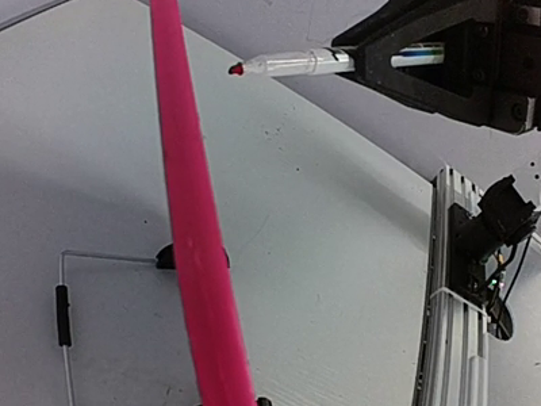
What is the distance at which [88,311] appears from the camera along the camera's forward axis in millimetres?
376

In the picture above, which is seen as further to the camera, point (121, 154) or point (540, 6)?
point (121, 154)

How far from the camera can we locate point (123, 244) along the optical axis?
437 mm

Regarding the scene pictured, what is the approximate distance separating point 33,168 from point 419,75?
40.2 centimetres

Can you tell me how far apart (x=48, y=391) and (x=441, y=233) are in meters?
0.594

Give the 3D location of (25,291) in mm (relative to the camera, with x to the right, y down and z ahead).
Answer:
(-213, 77, 357)

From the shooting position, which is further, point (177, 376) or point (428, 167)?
point (428, 167)

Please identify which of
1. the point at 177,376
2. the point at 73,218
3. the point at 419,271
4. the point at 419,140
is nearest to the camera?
the point at 177,376

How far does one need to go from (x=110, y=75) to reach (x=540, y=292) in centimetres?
80.7

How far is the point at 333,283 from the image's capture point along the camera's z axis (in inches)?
21.01

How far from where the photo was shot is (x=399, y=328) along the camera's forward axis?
21.13 inches

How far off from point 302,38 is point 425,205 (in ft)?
1.158

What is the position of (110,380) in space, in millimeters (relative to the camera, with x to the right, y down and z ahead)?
(-132, 147, 346)

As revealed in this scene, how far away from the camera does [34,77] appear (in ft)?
1.713

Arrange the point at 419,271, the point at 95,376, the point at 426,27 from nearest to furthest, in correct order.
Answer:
1. the point at 426,27
2. the point at 95,376
3. the point at 419,271

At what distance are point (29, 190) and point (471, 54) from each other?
16.18 inches

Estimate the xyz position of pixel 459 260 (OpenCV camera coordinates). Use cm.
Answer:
(28.5, 8.6, 65.4)

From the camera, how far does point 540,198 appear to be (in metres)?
0.558

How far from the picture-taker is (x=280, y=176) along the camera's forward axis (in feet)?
2.026

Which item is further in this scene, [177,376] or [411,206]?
[411,206]

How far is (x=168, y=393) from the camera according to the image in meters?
0.363

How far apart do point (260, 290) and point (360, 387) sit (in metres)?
0.150

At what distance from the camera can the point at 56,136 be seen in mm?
483
